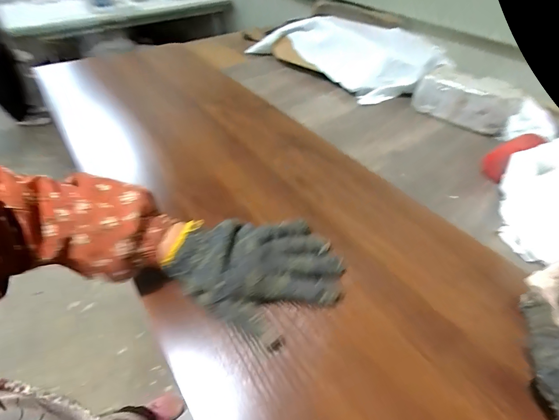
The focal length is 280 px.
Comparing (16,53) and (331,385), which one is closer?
(331,385)

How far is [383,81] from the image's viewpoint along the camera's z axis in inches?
33.44

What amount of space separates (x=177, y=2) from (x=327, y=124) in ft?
4.174

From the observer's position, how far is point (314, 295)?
0.274 meters

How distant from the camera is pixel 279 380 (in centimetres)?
24.0

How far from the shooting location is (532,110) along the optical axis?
0.678 metres

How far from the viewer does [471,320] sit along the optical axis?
0.276 metres

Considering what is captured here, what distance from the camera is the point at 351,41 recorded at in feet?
2.901

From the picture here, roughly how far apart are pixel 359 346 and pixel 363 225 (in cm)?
14.7

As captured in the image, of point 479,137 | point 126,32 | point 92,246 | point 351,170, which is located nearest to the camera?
point 92,246

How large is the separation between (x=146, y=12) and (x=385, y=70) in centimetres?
138.6

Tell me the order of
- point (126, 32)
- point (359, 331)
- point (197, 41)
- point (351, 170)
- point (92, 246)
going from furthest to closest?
point (126, 32), point (197, 41), point (351, 170), point (359, 331), point (92, 246)

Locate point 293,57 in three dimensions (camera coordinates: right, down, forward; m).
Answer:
(0.048, -0.508, 0.940)

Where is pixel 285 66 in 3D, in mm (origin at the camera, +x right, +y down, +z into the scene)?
(22, -493, 968)

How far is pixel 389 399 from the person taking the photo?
0.233m

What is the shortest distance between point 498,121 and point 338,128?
387mm

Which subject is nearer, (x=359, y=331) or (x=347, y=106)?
(x=359, y=331)

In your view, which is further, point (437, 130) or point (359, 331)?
point (437, 130)

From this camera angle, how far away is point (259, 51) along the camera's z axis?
1.055 m

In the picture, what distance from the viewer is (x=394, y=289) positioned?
0.293 metres

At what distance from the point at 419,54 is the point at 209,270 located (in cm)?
87.9

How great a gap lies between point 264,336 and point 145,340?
116.9 cm

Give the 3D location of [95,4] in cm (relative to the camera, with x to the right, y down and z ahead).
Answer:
(-86.0, -96.0, 132.0)
